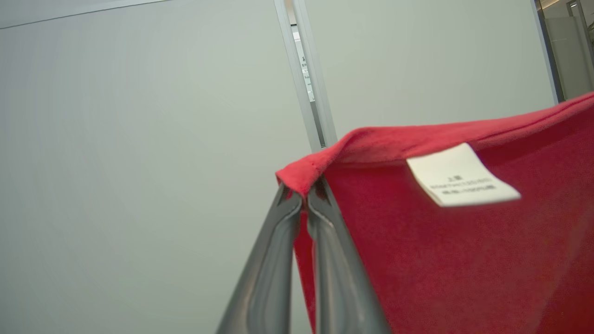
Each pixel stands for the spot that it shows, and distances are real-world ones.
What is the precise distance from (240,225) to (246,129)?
0.27 metres

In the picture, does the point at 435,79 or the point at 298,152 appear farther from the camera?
the point at 435,79

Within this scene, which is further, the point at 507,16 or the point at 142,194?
the point at 507,16

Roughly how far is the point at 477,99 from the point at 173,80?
940mm

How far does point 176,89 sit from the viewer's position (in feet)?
1.93

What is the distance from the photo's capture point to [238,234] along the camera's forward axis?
0.62m

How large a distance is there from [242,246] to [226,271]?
0.268 ft

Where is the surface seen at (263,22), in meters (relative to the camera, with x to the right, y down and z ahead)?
(-0.098, -0.386, 0.631)

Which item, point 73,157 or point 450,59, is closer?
point 73,157

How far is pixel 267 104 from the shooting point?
2.086 ft

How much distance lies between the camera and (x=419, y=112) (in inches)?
28.01

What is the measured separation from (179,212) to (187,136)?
0.20m

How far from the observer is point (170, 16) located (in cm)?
55.4

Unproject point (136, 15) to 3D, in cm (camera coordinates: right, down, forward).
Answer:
(-39.3, -35.0, 52.9)

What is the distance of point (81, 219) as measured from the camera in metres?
0.51

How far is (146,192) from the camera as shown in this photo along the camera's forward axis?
22.31 inches

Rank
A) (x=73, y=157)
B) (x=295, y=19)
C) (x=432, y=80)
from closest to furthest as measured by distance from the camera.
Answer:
1. (x=73, y=157)
2. (x=295, y=19)
3. (x=432, y=80)

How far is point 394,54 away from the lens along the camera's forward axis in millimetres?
696

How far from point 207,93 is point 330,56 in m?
0.37

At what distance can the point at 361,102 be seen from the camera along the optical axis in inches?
26.85

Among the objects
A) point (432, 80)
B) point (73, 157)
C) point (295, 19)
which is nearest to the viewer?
point (73, 157)

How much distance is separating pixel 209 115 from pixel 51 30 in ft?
1.41

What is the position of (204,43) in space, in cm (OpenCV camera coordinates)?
(-25.3, -31.2, 60.3)
